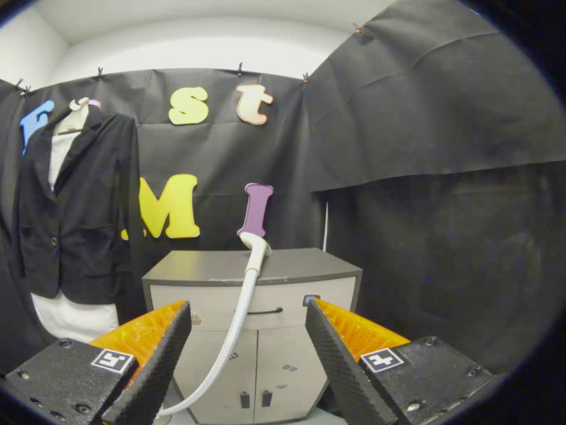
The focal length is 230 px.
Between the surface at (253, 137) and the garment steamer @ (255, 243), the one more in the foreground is the garment steamer @ (255, 243).
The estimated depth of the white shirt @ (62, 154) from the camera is 38.3 centimetres.
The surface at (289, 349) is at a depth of 48.0 centimetres.
